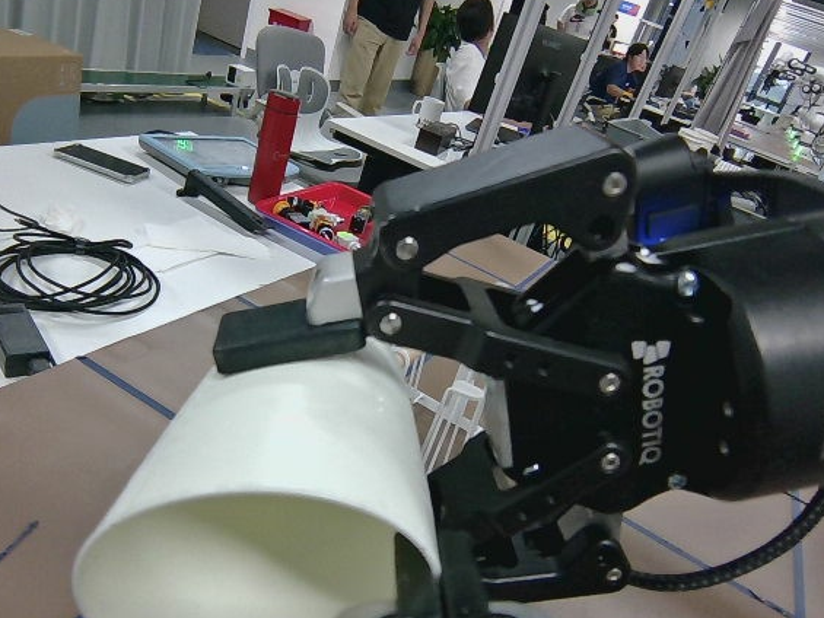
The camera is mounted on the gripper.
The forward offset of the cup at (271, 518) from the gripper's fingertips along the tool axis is 1 in.
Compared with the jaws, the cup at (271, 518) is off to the left.
